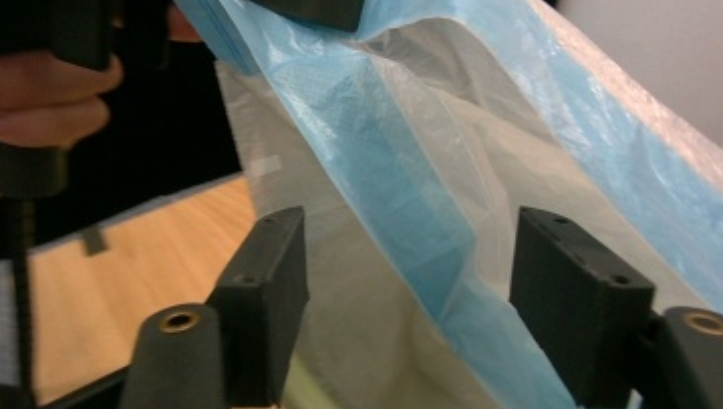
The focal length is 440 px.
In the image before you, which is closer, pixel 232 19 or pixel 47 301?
pixel 232 19

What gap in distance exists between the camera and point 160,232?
18.68 inches

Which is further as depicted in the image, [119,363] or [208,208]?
[208,208]

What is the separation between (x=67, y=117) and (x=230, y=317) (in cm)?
12.3

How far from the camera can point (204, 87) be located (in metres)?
1.134

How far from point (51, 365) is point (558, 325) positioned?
399 millimetres

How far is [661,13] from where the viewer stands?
1462 millimetres

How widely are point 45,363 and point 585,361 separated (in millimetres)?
408

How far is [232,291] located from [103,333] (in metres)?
0.368

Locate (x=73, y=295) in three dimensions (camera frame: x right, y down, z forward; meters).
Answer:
(-0.264, 0.083, 0.401)

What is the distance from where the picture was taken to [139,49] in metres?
0.152

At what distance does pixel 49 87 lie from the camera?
5.55 inches

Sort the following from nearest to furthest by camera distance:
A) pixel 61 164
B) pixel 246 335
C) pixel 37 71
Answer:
1. pixel 246 335
2. pixel 37 71
3. pixel 61 164

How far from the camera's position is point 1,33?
0.436 feet

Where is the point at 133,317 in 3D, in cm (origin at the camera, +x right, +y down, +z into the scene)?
(-19.7, 9.8, 37.9)

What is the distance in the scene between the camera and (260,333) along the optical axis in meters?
0.070

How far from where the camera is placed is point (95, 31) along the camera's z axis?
0.117m

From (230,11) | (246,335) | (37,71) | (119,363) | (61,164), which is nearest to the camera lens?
(246,335)

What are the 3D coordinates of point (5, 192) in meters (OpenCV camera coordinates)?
(-0.128, -0.004, 0.158)

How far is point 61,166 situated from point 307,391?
0.128 meters

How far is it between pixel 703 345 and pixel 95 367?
39.5 centimetres

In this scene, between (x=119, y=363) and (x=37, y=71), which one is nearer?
(x=37, y=71)

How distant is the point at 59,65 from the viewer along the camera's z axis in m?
0.140
